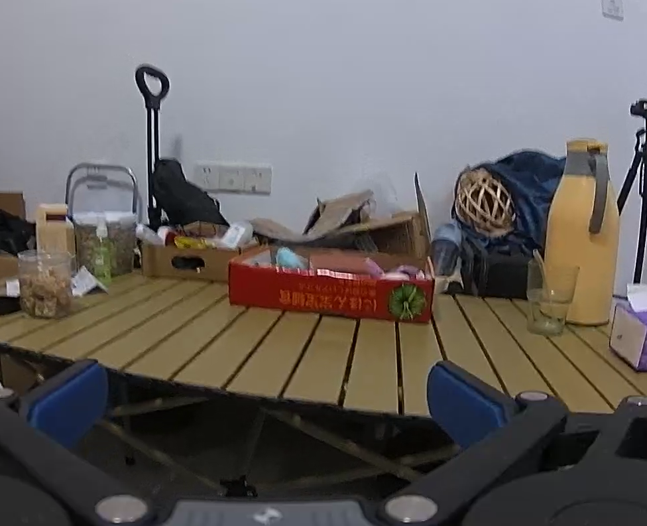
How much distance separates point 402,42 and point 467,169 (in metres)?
0.46

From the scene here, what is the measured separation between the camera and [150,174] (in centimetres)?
135.1

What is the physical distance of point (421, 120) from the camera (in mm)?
1473

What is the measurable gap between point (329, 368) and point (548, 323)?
0.37 m

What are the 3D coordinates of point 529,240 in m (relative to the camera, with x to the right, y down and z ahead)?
(0.568, -0.058, 1.272)

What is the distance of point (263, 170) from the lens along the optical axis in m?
1.55

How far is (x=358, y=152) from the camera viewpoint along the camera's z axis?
151.0cm

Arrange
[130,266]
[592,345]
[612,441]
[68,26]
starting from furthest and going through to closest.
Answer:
[68,26]
[130,266]
[592,345]
[612,441]

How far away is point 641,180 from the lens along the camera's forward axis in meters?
1.19

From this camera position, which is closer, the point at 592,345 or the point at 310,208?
the point at 592,345

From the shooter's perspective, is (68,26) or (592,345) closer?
(592,345)

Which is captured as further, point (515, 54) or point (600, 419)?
point (515, 54)

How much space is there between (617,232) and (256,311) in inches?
25.05

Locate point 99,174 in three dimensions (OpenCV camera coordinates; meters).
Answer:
(-0.788, -0.312, 1.604)

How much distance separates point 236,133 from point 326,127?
0.962 feet

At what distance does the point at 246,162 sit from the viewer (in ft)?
5.10

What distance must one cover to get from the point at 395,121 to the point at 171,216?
0.74 metres

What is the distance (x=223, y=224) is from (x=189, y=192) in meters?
0.14

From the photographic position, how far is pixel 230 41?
1.50m

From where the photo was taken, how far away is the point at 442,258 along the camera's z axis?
1102mm

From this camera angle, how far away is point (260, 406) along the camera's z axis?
47.5 cm

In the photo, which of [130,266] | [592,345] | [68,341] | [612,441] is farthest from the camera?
[130,266]

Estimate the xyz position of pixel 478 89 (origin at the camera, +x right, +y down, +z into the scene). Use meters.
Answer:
(0.498, -0.537, 1.438)
